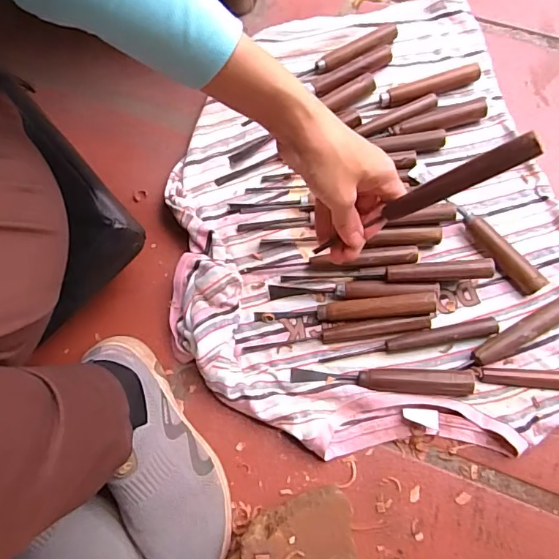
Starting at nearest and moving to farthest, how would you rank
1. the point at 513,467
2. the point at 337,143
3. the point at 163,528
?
the point at 337,143, the point at 163,528, the point at 513,467

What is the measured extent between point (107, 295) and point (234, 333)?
0.15 metres

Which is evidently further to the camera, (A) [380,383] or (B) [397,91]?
(B) [397,91]

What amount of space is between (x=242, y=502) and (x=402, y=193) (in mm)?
315

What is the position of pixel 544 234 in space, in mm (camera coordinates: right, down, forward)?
(287, -49, 520)

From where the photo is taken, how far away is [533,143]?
0.32 meters

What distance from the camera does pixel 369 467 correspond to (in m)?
0.46

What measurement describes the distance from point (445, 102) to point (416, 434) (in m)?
0.39

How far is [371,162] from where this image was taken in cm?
34.6

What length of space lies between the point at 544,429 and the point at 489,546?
0.12m

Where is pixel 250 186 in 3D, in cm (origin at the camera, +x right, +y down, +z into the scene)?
(-3.3, -10.6, 55.1)

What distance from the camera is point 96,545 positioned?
0.40 m

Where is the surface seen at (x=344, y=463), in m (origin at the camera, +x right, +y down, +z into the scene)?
(0.062, 0.175, 0.457)

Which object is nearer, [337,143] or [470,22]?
[337,143]

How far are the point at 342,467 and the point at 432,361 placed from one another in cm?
13.7

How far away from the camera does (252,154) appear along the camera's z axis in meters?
0.56

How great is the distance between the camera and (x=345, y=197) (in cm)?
34.6

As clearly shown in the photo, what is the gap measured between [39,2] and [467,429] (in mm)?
479

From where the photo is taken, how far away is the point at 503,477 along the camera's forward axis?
45.6cm

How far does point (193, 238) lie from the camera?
1.664 ft

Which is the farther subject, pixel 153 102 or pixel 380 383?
pixel 153 102

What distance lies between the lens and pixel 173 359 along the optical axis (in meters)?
0.49

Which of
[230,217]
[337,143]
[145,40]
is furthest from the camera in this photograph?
[230,217]
